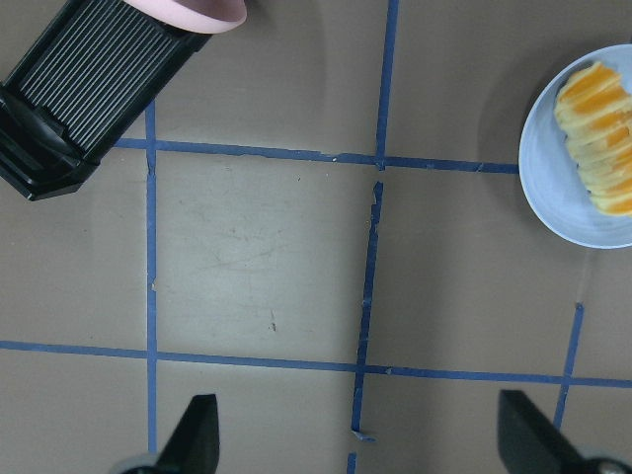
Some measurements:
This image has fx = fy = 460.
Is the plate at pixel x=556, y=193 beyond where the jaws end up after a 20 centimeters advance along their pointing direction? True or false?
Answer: True.
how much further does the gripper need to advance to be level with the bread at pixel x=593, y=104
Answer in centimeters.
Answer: 28.5
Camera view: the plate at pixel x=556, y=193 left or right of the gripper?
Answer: right
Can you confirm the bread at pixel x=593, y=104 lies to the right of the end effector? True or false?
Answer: True.
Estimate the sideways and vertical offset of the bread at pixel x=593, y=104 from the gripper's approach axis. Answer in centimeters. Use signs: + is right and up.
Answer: (24.1, 15.2)
